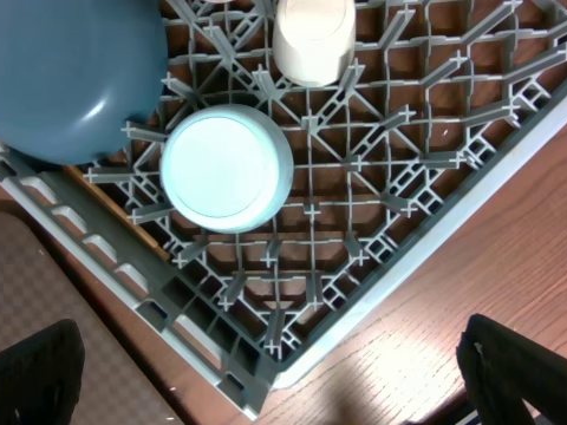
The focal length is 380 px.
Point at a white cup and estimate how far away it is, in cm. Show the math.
Location: (227, 164)
Edges: (161, 168), (292, 168)
Span in pixels = 292 - 161 = 131 px
Physical span: about 10.9 cm
Distance from the camera = focal length * physical span / span in pixels = 380 * 10.9 / 131 = 31.6 cm
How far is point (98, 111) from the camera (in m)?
0.32
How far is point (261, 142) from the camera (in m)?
0.30
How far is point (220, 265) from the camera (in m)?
0.41
